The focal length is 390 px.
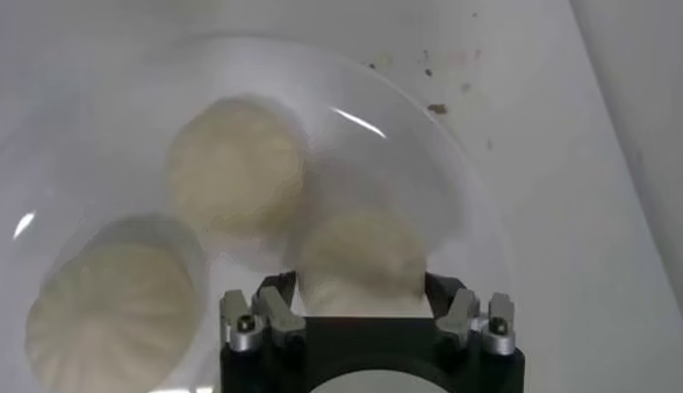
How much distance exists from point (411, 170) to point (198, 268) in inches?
5.85

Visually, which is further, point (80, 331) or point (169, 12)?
point (169, 12)

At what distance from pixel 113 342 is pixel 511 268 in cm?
23.1

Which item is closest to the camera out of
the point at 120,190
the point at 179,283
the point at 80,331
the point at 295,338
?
the point at 295,338

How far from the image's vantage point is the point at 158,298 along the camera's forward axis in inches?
7.32

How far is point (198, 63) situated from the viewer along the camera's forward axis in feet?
0.78

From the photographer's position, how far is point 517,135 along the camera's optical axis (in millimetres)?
287

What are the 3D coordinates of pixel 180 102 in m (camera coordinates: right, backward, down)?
(-0.099, -0.236, -0.058)

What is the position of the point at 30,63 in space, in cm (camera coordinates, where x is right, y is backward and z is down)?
(-19.6, -24.0, -8.4)

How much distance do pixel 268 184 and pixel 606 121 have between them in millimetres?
270

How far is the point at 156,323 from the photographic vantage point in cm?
18.1

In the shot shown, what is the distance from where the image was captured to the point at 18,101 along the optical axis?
0.23 meters

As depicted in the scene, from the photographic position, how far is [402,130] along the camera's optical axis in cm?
25.8

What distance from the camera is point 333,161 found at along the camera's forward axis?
0.26 metres

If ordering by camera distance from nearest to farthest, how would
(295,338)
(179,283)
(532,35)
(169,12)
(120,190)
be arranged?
(295,338)
(179,283)
(120,190)
(169,12)
(532,35)

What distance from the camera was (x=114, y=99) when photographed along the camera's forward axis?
224 mm

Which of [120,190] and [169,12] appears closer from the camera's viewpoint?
[120,190]

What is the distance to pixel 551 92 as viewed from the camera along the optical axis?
300 mm

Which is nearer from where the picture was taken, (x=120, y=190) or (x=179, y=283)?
(x=179, y=283)

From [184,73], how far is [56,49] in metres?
0.09

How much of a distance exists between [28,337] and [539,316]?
290mm

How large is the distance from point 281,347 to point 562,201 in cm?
23.6

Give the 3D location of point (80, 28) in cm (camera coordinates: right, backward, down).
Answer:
(-17.2, -25.0, -11.0)
